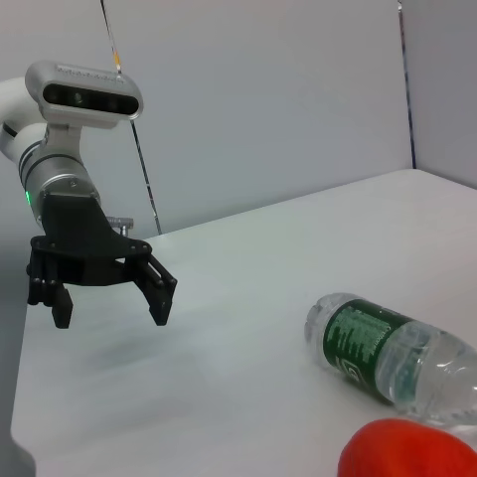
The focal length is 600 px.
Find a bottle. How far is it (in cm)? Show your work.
Location: (407, 362)
Opposite edges: (380, 395), (413, 320)
Size in pixels = √((413 − 380)² + (395 − 320)²) = 82 px
True size ≈ 5.7 cm
Depth = focal length × true size ÷ size in pixels = 600 × 5.7 ÷ 82 = 41.7 cm
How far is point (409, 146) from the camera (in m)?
0.92
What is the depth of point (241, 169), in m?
0.89
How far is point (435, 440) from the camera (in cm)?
31.9
